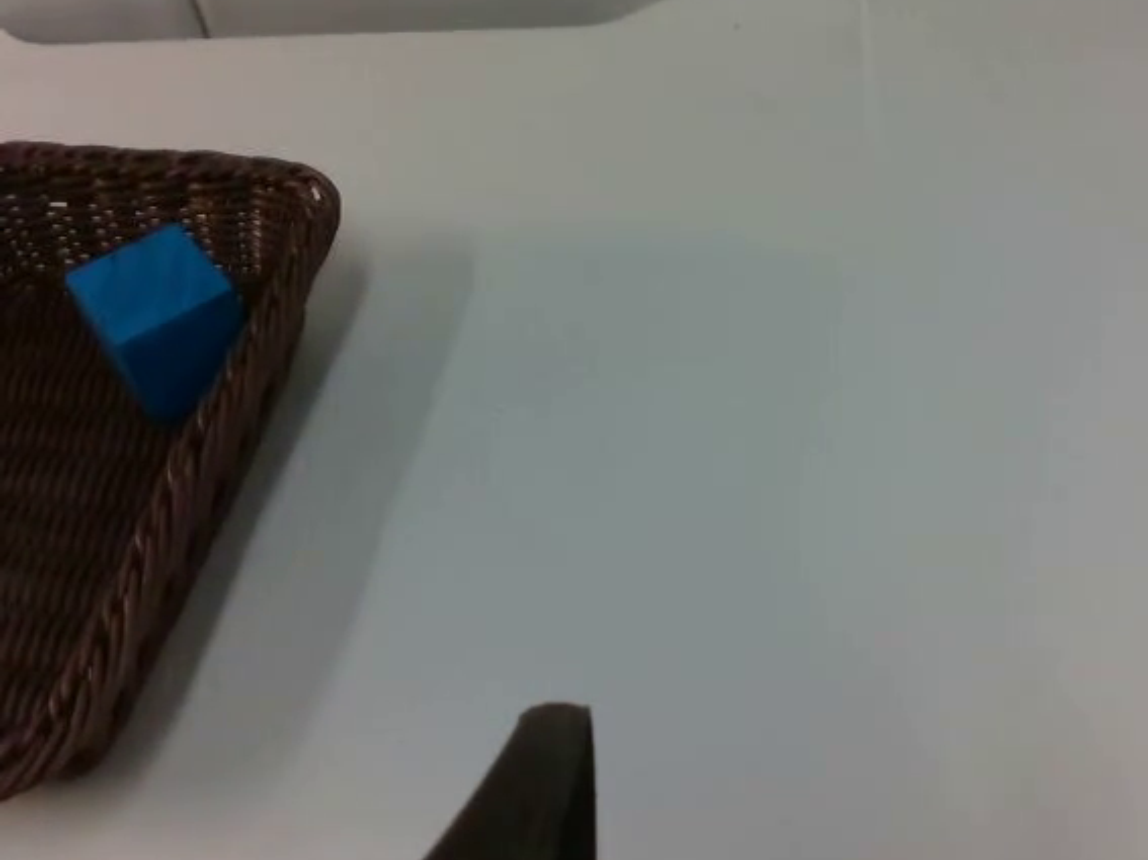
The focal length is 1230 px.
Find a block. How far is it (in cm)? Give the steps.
Pixel: (154, 318)
Edge pixels: (111, 355), (232, 282)
Apparent span = sqrt((232 - 111)**2 + (355 - 282)**2) = 141 px
Actual span ~ 5.3 cm
Depth = focal length * actual span / apparent span = 1230 * 5.3 / 141 = 46.2 cm
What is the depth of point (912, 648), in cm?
44.0
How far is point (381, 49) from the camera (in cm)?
71.5
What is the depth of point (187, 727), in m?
0.439
